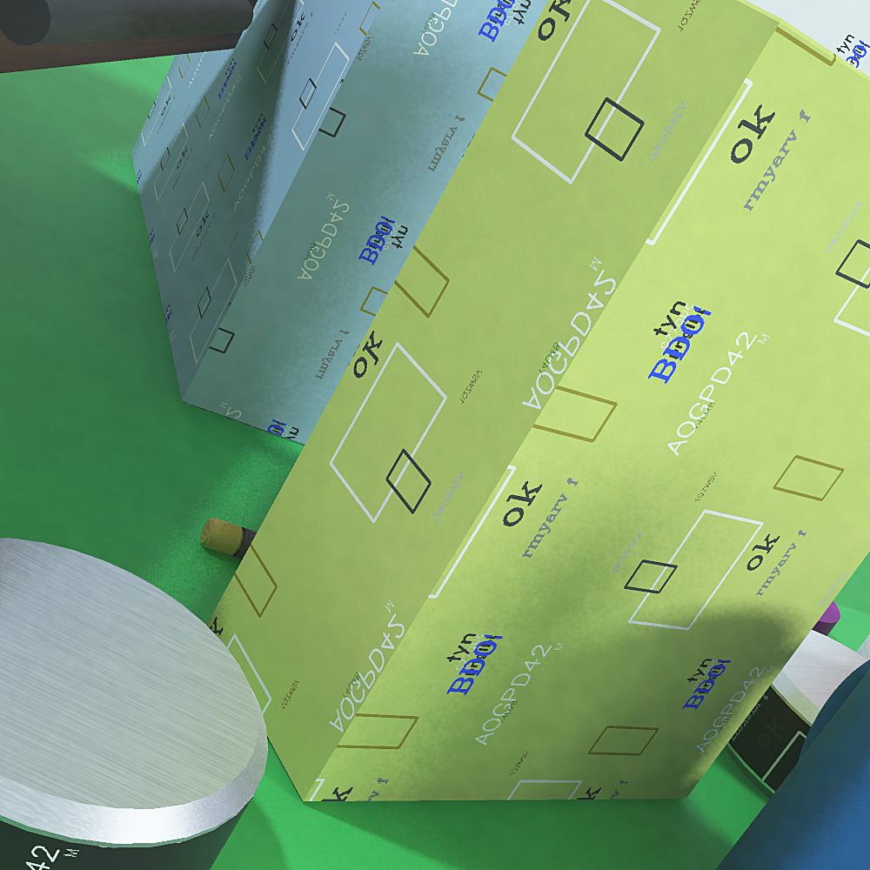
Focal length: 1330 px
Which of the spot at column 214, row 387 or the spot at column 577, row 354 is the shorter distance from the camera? the spot at column 577, row 354
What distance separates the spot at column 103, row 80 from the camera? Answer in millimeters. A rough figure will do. roughly 821 millimeters
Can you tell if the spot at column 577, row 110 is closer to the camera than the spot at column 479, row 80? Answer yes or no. yes
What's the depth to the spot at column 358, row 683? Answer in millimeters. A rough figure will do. roughly 303 millimeters
